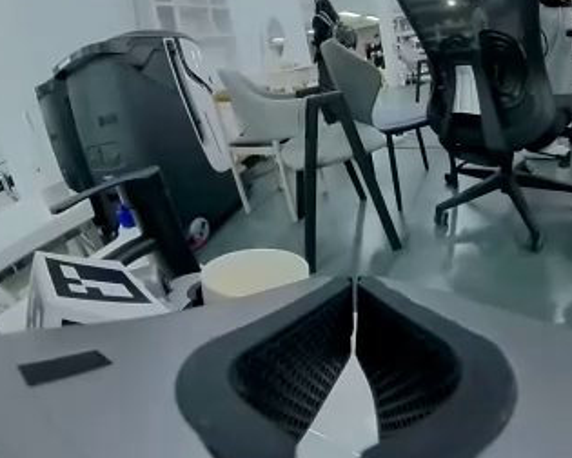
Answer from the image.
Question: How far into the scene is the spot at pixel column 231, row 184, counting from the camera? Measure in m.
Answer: 1.61 metres

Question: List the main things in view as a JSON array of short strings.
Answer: ["gripper fingers", "pale round object", "white block with black marker", "light-coloured chairs", "black office chair", "large dark machine or cabinet", "grey floor"]

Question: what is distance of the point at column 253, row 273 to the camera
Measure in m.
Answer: 0.23 metres

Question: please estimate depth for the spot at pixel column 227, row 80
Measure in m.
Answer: 0.85 metres

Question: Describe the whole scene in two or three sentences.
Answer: A gripper with dark, ridged fingers is in the foreground, near a pale round object and a white block with a black square marker. Behind it is an office-like room with several chairs and a large dark machine or cabinet on the left. The floor is grey and smooth, and the walls are pale.

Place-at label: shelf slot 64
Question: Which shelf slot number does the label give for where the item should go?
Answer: The item should go in shelf slot 64.

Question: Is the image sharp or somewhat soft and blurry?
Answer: Somewhat soft and blurry

